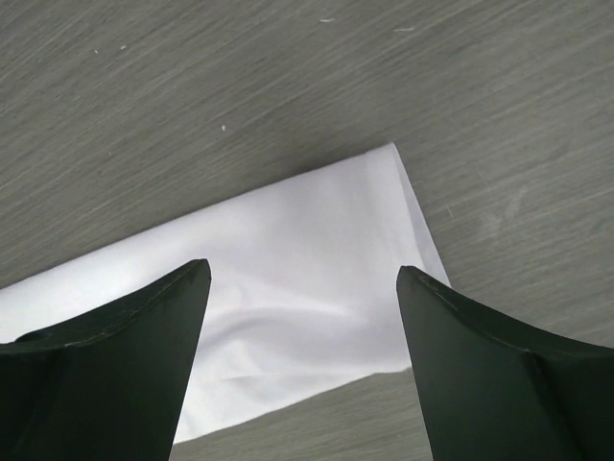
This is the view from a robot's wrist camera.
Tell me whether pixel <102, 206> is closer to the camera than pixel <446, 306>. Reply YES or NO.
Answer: NO
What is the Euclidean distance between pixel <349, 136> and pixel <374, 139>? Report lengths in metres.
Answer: about 0.016 meters
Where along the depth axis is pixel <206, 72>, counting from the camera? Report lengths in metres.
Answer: about 0.252 meters
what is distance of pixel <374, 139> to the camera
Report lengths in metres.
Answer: about 0.240 meters
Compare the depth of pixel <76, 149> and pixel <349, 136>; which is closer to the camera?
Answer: pixel <349, 136>
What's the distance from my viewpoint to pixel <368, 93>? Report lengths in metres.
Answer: about 0.236 meters
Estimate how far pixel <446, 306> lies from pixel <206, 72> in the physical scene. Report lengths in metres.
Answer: about 0.224 meters
